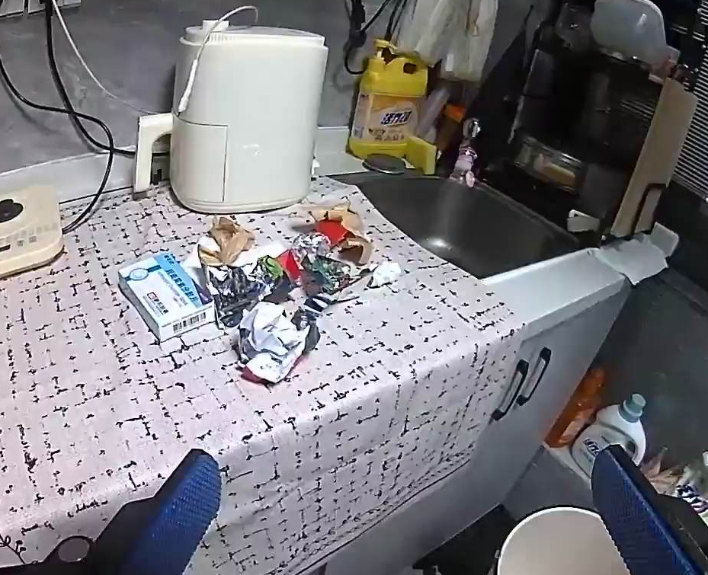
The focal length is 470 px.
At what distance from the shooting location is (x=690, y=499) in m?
0.75

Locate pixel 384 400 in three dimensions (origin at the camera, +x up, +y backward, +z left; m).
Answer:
(-0.103, -0.421, -0.027)

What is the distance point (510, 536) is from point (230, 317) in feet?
1.45

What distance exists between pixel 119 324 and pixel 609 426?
1.00 meters

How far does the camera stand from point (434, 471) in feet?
1.99

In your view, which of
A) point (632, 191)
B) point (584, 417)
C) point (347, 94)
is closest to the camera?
point (632, 191)

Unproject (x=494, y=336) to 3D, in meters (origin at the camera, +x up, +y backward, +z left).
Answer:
(-0.053, -0.499, -0.154)

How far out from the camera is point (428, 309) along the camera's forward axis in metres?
0.52

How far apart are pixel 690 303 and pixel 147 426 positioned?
100.1 cm

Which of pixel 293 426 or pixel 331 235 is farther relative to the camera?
pixel 331 235

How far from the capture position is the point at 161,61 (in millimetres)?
654

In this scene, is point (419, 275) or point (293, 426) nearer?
point (293, 426)

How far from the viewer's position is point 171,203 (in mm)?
653

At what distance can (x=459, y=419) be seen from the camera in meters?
0.56

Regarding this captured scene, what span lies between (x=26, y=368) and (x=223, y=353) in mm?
199

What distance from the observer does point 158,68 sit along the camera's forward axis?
2.154 ft

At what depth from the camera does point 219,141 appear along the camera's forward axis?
0.57 meters

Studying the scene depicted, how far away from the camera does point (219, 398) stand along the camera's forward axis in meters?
0.37

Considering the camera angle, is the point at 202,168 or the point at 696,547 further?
the point at 202,168

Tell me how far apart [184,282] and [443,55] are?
723 millimetres

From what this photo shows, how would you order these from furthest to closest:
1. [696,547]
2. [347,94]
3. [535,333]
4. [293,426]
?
[347,94], [535,333], [293,426], [696,547]

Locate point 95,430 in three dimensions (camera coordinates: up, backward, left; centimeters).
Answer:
(-10.9, -32.1, 20.9)

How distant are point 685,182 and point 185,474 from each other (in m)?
1.05
